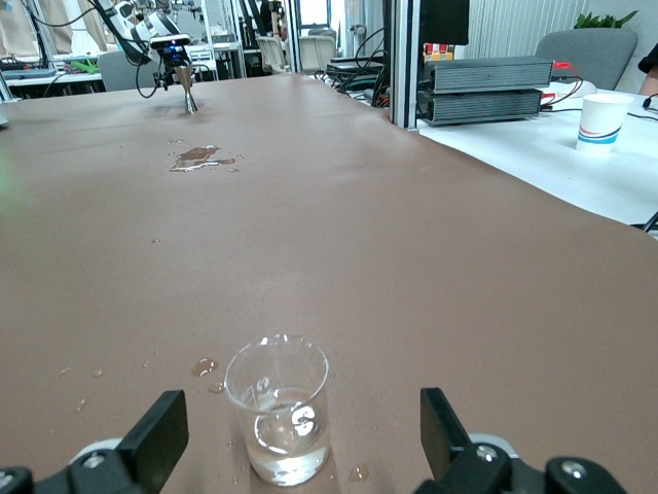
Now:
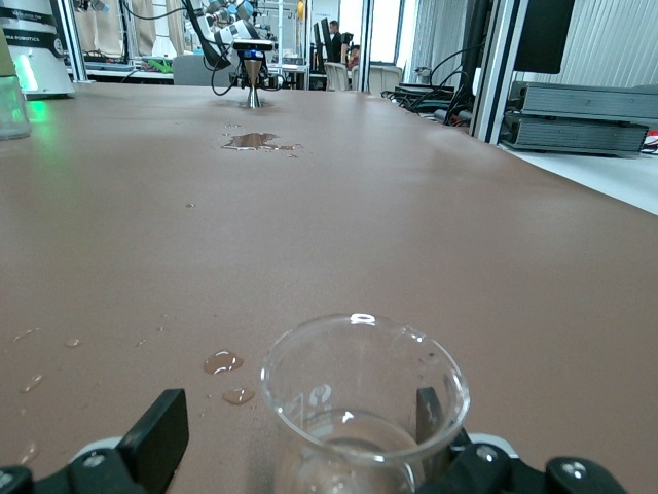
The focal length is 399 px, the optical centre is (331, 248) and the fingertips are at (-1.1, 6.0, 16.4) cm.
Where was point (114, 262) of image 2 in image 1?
[107, 305]
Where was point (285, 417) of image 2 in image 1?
[241, 402]
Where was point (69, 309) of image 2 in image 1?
[86, 349]
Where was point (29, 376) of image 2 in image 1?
[76, 401]
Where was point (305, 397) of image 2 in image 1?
[253, 387]
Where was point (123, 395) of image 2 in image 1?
[143, 401]
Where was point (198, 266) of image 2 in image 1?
[173, 296]
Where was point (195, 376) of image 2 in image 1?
[188, 379]
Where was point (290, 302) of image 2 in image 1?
[247, 314]
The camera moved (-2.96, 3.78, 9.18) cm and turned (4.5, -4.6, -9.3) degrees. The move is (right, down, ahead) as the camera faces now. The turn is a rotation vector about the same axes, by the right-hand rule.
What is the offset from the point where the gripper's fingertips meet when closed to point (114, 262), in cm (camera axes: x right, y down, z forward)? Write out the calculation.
Same point in image 1: (107, 305)
Lens distortion: small
Corrected for the turn = (107, 305) rotated by (-4.5, 4.6, 9.3) degrees = (137, 301)
Shift in y = 301 - 262 = 39 px
Pixels from centre = 301 - 248 = 53 px
Depth = (focal length * move down - pixels from centre * move ahead) / shift = (399 * 3.78 - 53 * 9.18) / 39 = (1508.22 - 486.54) / 39 = 1021.68 / 39 = 26.2 cm
Right of the camera: about -14.4 cm
Down from the camera: about 1.0 cm
Offset = (right, down, depth) - fingertips = (-14.4, 1.0, 26.2) - (-1.1, 6.0, 16.4) = (-13.3, -5.0, 9.8) cm
Between the fingers? no
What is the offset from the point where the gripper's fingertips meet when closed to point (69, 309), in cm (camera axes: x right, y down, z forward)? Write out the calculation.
Same point in image 1: (86, 349)
Lens distortion: small
Corrected for the turn = (86, 349) rotated by (-4.5, 4.6, 9.3) degrees = (109, 340)
Shift in x = 109 - 69 = 40 px
Pixels from centre = 109 - 331 = -222 px
Depth = (focal length * move right - pixels from centre * move ahead) / shift = (399 * (-2.96) - (-222) * 9.18) / 40 = (-1181.04 - (-2037.96)) / 40 = 856.92 / 40 = 21.4 cm
Right of the camera: about -14.2 cm
Down from the camera: about 3.3 cm
Offset = (right, down, depth) - fingertips = (-14.2, 3.3, 21.4) - (-1.1, 6.0, 16.4) = (-13.1, -2.7, 5.0) cm
Between the fingers? no
